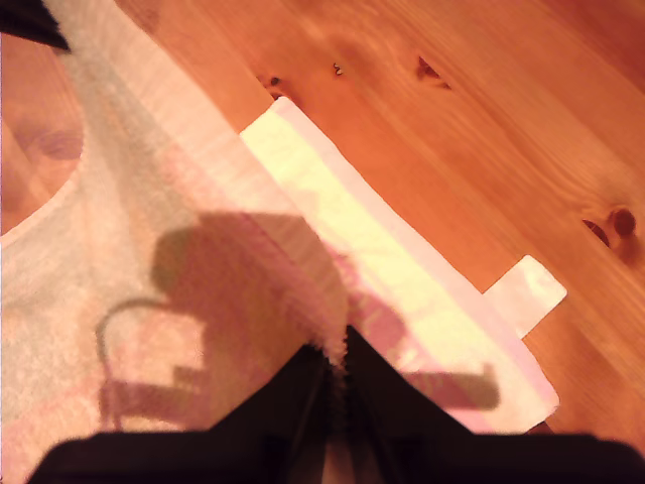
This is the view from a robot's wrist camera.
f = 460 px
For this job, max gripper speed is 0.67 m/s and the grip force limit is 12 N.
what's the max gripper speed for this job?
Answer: 0.67 m/s
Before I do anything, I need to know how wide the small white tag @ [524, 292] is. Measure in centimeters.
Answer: It's about 3 cm across.
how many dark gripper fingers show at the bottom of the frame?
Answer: Two
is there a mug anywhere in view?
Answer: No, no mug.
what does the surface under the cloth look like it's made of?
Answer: It looks like wood, with visible grain and knots.
